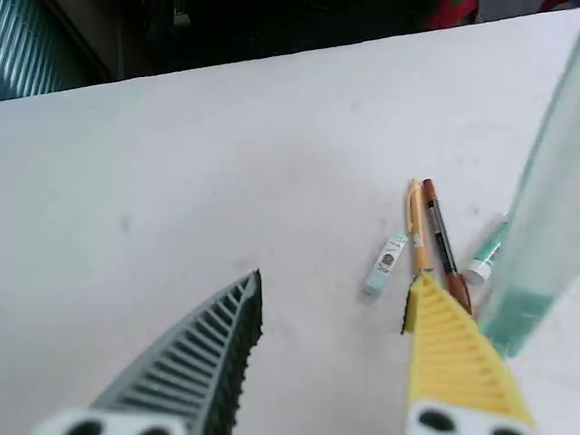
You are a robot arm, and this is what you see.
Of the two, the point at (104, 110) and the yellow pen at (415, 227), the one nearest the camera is the yellow pen at (415, 227).
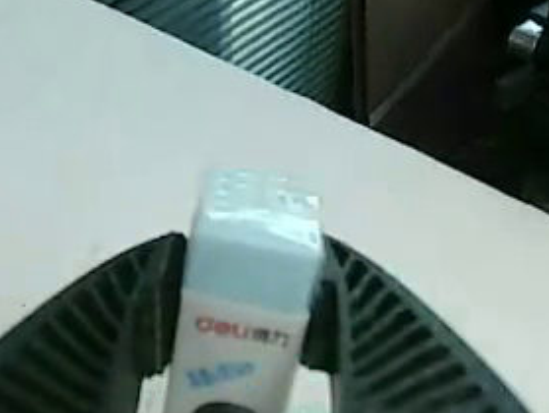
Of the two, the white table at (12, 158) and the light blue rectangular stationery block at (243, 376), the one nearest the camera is the light blue rectangular stationery block.
